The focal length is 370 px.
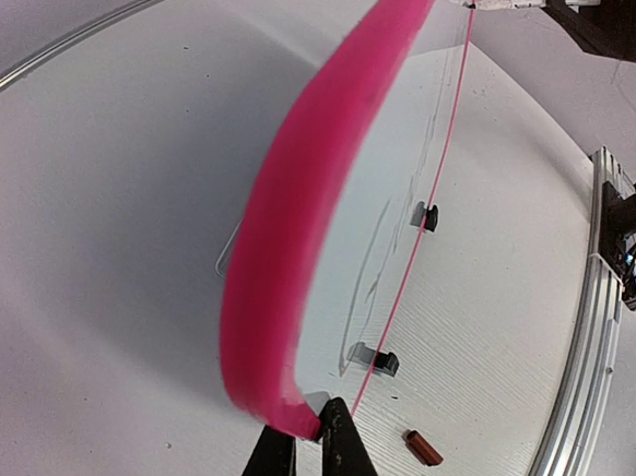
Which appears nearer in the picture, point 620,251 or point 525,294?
point 525,294

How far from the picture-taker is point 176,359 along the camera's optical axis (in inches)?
10.08

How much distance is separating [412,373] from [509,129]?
1.388 feet

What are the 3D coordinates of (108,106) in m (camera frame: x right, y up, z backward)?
(-0.208, 0.129, -0.314)

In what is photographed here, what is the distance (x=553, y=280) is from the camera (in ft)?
1.403

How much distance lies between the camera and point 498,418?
324 mm

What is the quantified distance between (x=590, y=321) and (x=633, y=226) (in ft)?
0.684

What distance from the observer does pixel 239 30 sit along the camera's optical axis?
41.2 cm

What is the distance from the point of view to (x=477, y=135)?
0.480 m

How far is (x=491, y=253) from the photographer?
0.402m

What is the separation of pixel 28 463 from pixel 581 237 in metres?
0.723

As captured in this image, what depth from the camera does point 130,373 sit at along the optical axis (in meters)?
0.240

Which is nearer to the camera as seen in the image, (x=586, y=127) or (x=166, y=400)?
(x=166, y=400)

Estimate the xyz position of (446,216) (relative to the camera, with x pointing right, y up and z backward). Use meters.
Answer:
(0.143, 0.023, -0.398)

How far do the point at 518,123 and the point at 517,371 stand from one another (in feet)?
1.324

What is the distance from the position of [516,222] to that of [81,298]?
48.7 cm

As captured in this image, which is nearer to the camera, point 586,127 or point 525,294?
point 525,294

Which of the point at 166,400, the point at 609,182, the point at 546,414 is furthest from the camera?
the point at 609,182

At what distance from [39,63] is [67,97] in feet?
0.250

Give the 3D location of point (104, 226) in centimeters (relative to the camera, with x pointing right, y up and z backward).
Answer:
(-17.6, 0.8, -27.3)

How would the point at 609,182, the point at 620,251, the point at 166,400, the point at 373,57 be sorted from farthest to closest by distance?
the point at 609,182, the point at 620,251, the point at 166,400, the point at 373,57

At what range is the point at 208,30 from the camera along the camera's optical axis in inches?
15.59

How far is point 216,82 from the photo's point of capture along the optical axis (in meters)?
0.367
